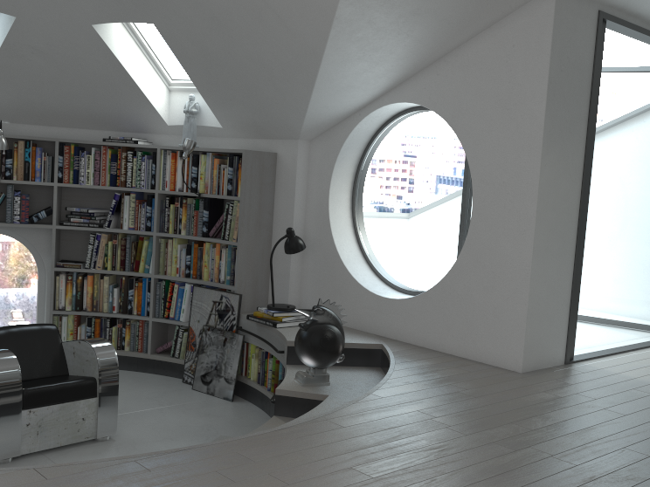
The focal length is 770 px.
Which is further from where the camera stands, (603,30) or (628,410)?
(603,30)

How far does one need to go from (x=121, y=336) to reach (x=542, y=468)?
4.80m

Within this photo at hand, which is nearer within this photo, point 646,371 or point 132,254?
point 646,371

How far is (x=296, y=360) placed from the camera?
18.1ft

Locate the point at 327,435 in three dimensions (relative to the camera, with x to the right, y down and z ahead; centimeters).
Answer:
(1, 87, 349)

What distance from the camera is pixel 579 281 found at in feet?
17.6

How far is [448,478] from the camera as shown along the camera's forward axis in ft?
10.0

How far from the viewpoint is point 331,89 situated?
5598mm

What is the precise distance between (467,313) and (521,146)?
119 cm

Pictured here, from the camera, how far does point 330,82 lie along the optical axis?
18.0ft

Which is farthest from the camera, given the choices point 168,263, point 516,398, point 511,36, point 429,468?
point 168,263

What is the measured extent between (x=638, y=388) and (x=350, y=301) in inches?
90.1

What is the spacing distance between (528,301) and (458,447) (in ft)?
5.68

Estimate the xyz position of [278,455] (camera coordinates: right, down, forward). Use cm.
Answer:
(-19, 88, 321)

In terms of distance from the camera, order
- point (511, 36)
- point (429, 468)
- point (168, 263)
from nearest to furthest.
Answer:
1. point (429, 468)
2. point (511, 36)
3. point (168, 263)

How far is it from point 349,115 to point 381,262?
19518 millimetres

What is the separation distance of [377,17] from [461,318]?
209cm

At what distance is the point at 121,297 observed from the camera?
711 centimetres

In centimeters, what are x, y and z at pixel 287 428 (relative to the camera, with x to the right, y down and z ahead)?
(-17, 85, 357)

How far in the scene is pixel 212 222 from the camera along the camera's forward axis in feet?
22.4

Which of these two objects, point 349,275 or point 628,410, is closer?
point 628,410

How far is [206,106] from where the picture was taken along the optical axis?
22.7ft

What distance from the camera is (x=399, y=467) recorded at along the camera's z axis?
10.3ft
